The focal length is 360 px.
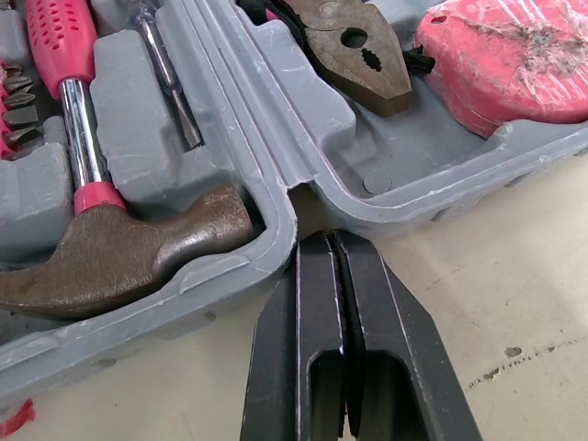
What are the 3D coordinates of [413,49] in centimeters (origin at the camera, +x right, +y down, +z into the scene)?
(3.9, -5.6, 11.9)

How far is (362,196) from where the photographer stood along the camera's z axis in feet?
0.35

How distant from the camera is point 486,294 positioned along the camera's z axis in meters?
0.10

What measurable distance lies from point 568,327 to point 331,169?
0.258ft

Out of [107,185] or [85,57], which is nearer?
[107,185]

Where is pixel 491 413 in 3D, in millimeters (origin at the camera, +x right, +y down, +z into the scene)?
(49, 49, 89)

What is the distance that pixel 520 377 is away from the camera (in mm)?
93

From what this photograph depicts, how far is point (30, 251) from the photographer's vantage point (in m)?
0.10

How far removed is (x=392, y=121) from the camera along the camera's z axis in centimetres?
11.6

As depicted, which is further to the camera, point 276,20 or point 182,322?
point 276,20

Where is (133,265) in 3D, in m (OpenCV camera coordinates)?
(-0.038, 0.011, 0.084)

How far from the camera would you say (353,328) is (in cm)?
6.3

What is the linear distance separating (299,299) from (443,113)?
84 millimetres

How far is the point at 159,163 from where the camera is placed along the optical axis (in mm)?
99

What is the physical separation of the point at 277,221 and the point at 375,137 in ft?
0.16

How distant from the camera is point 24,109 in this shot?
114 mm

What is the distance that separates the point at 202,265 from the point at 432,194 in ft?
0.19

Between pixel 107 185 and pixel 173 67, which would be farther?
pixel 173 67

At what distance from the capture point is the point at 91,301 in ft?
0.27

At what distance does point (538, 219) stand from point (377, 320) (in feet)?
0.24

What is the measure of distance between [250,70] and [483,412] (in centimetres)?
11.5
